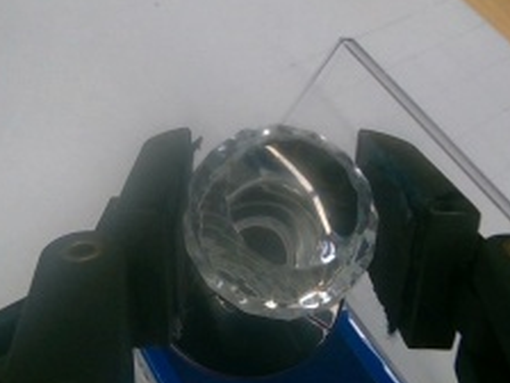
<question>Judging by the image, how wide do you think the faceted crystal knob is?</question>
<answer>Around 33 mm</answer>
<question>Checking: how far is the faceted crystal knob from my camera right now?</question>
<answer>Around 90 mm</answer>
